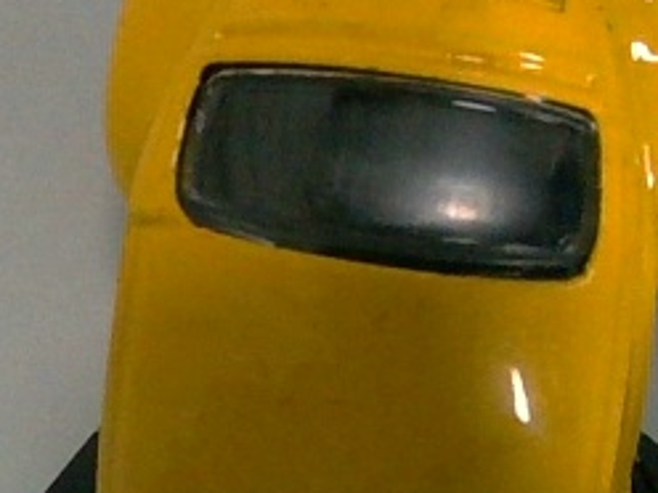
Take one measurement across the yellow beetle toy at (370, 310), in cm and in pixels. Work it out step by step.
Real size ≈ 3.7 cm
Endpoints: (114, 304), (653, 318)
Apparent size = sqrt((653 - 114)^2 + (318 - 304)^2) = 539 px
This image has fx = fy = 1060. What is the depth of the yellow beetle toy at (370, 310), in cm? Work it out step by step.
Distance = focal length * real size / apparent size = 1060 * 3.7 / 539 = 7.3 cm
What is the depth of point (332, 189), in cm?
6.9
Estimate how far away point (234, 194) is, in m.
0.07
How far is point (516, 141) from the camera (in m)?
0.07
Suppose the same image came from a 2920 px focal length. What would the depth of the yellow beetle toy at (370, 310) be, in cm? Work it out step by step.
Distance = focal length * real size / apparent size = 2920 * 3.7 / 539 = 20.0 cm
